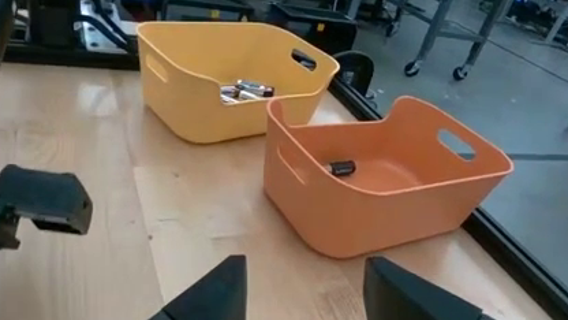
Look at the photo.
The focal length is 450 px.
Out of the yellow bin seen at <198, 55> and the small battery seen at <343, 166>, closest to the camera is the small battery.
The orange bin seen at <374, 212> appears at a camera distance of 0.33 m.
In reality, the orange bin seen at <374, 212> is 0.20 m wide.
